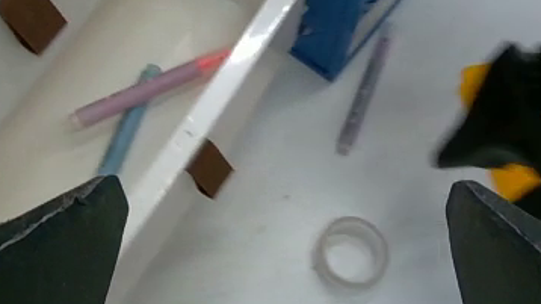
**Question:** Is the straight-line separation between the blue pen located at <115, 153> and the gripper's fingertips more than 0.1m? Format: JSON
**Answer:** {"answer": true}

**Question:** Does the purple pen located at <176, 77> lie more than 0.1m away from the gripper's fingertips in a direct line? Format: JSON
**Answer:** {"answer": true}

